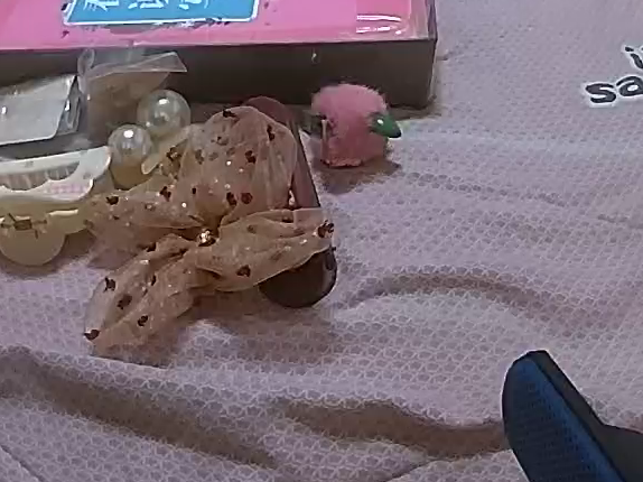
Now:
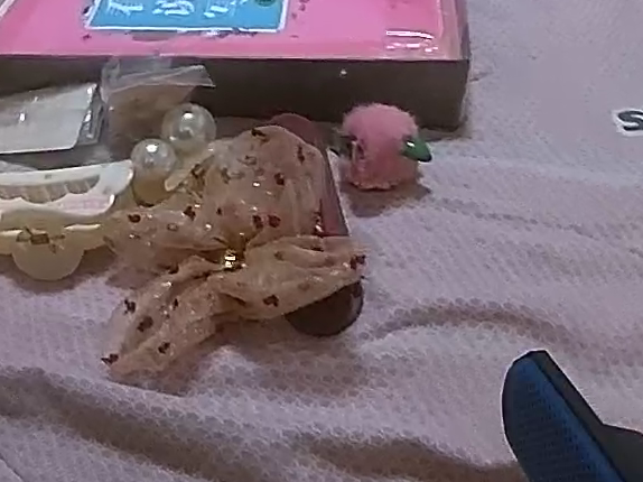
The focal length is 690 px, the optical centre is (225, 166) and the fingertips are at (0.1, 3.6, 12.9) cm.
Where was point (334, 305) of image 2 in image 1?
[306, 275]
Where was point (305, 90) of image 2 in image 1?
[276, 73]
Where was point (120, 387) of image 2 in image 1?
[102, 361]
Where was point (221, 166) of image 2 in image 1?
[195, 148]
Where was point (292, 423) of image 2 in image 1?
[269, 388]
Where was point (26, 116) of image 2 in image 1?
[7, 109]
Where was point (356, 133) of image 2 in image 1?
[326, 113]
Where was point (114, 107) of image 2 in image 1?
[91, 96]
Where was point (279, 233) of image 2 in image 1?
[252, 208]
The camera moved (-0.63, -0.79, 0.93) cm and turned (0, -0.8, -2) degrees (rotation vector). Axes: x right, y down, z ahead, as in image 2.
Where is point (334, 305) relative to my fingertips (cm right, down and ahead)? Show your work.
Same point in image 1: (306, 275)
Lens distortion: small
With the camera's turn undone = (306, 275) rotated by (0, 0.8, 2) degrees = (312, 278)
Shift in y = 278 − 305 = -27 px
Pixels from centre = 278 − 166 = 112 px
Depth = (focal length × move down − pixels from centre × move ahead) ÷ shift = (690 × (-0.79) − 112 × 0.93) ÷ (-27) = (-545.1 − 104.16) ÷ (-27) = -649.26 ÷ (-27) = 24.0 cm
Right of the camera = (x − centre x) × depth ÷ focal length = (334 − 225) × 24.0 ÷ 690 = 3.8 cm
Down from the camera = (y − centre y) × depth ÷ focal length = (305 − 166) × 24.0 ÷ 690 = 4.8 cm
From the fingertips = (right, down, depth) − fingertips = (3.8, 4.8, 24.0) − (0.1, 3.6, 12.9) = (3.7, 1.2, 11.1) cm
Would the fingertips close on that exact spot? no
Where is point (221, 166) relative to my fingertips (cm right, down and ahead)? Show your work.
Same point in image 1: (195, 148)
Lens distortion: small
With the camera's turn undone = (195, 148) rotated by (0, 0.8, 2) degrees = (205, 147)
Shift in y = 147 − 166 = -19 px
Pixels from centre = 147 − 166 = -19 px
Depth = (focal length × move down − pixels from centre × move ahead) ÷ shift = (690 × (-0.79) − (-19) × 0.93) ÷ (-19) = (-545.1 − (-17.67)) ÷ (-19) = -527.43 ÷ (-19) = 27.8 cm
Right of the camera = (x − centre x) × depth ÷ focal length = (221 − 225) × 27.8 ÷ 690 = -0.2 cm
Down from the camera = (y − centre y) × depth ÷ focal length = (166 − 166) × 27.8 ÷ 690 = 0.0 cm
From the fingertips = (right, down, depth) − fingertips = (-0.2, 0.0, 27.8) − (0.1, 3.6, 12.9) = (-0.3, -3.6, 14.9) cm
Would the fingertips close on that exact spot? no
